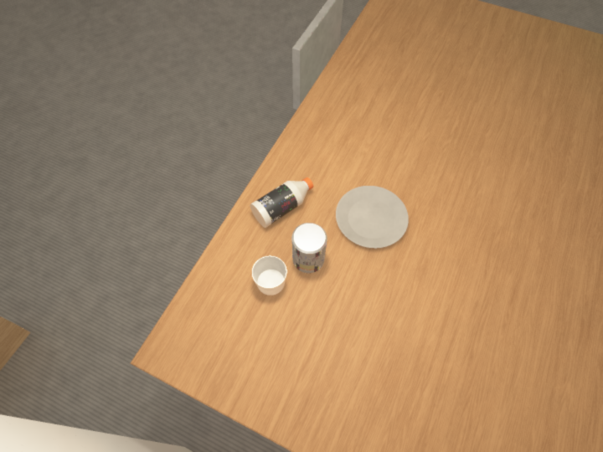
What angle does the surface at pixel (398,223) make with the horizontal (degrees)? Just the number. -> 23
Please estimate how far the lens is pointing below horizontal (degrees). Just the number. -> 61
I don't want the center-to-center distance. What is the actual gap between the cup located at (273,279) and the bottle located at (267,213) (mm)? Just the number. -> 93
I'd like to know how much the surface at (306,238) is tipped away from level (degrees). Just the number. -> 0
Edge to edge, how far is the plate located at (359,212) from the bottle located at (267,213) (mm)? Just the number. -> 72
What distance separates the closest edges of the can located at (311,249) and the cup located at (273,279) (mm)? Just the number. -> 28
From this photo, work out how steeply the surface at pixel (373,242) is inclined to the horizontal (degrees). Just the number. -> 23
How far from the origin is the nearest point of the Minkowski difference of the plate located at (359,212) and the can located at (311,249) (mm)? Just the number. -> 63
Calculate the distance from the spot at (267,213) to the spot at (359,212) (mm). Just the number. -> 231
